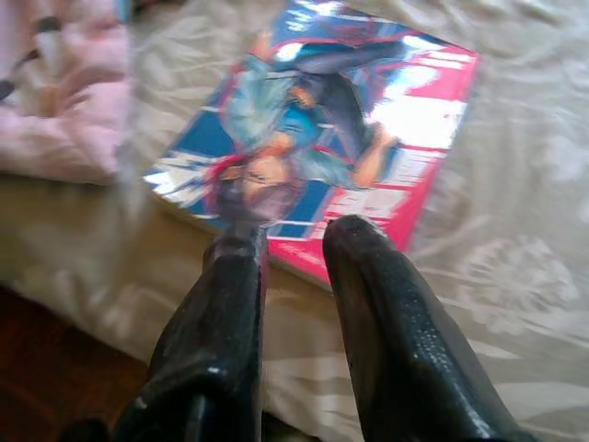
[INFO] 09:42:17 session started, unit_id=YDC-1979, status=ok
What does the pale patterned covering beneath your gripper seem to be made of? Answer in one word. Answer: Fabric
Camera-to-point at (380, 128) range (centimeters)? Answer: 24.1 centimetres
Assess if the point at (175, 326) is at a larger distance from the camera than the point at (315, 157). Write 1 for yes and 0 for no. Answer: 0
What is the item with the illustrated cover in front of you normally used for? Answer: It is normally used for reading.
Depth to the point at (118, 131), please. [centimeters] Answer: 22.8 centimetres
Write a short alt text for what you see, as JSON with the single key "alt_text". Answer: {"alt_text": "Two dark gripper fingers reach toward a glossy illustrated book lying on a pale patterned cloth."}
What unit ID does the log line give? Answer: The log line gives the unit ID as YDC-1979.
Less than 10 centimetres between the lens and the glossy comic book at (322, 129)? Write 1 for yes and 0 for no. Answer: 0
